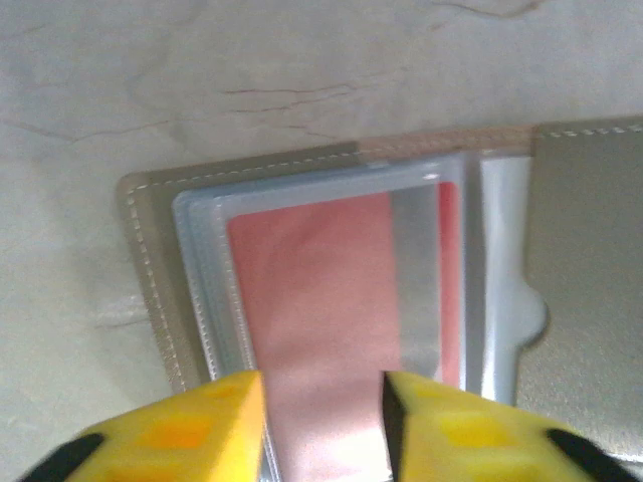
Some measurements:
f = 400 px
Relative to the camera, the point at (220, 20) sits at a depth of 8.7 cm.
The point at (58, 236) has a depth from the camera of 9.8 cm.
From the lens, the point at (311, 447) is about 12.9 cm away.
From the camera's viewpoint, the closer of the point at (110, 70) and the point at (631, 338) is the point at (110, 70).
The distance from the camera to the point at (524, 241) is 11.4 cm.
